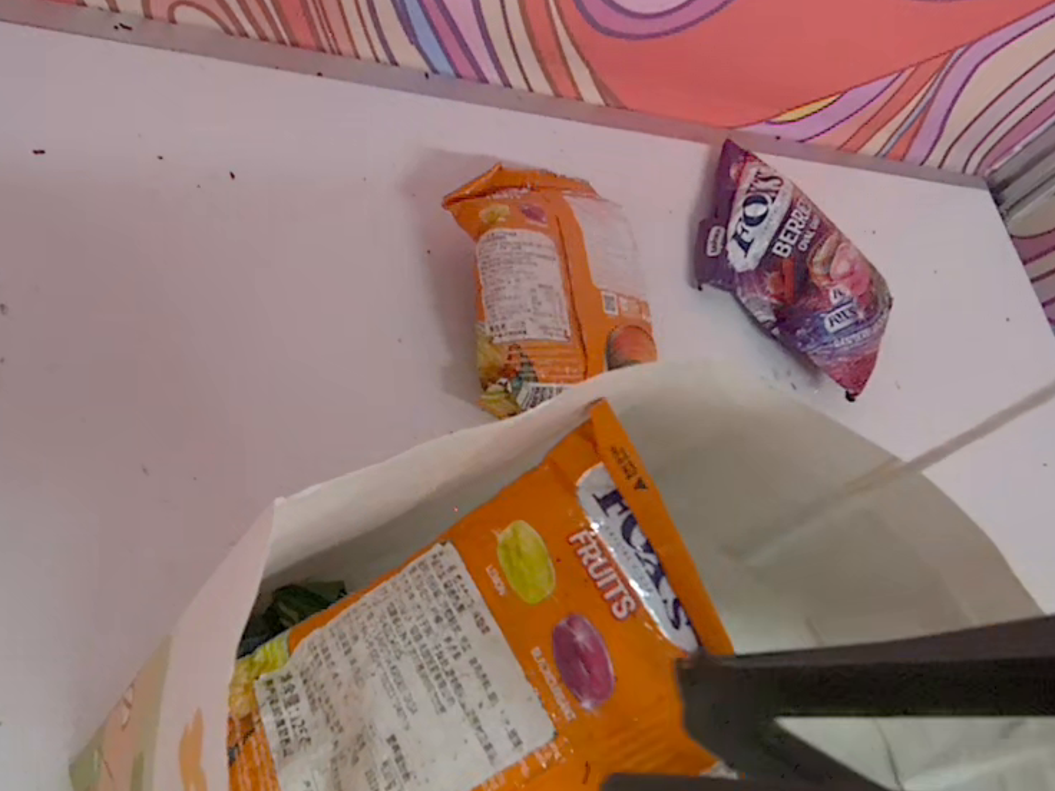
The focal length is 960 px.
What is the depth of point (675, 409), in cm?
23.1
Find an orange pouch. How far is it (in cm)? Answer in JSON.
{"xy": [551, 238], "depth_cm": 52.2}
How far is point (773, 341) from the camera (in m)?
0.636
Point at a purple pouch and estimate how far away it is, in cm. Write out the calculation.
Pixel: (780, 255)
Edge pixels: (706, 206), (882, 335)
Span in pixels = sqrt((882 - 706)^2 + (335 - 206)^2) = 218 px
Physical span: about 13.6 cm
Distance = focal length * physical span / span in pixels = 960 * 13.6 / 218 = 59.9 cm
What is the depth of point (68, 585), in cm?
40.1
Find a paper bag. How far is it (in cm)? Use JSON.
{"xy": [780, 464], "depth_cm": 24.6}
